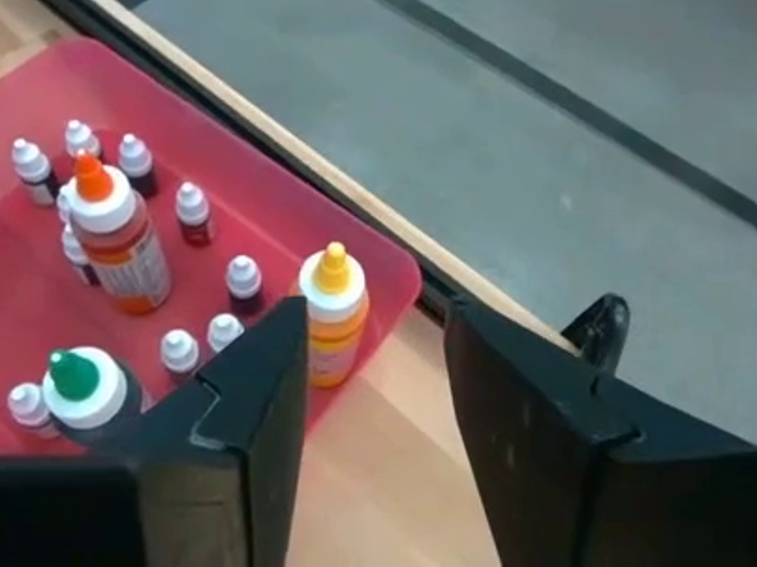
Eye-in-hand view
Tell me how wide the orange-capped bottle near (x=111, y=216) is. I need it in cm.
To fit around the orange-capped bottle near (x=111, y=216), the fingers should spread 3.2 cm.

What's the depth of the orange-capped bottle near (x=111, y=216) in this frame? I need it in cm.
From where the picture was taken, the orange-capped bottle near (x=111, y=216) is about 26.5 cm away.

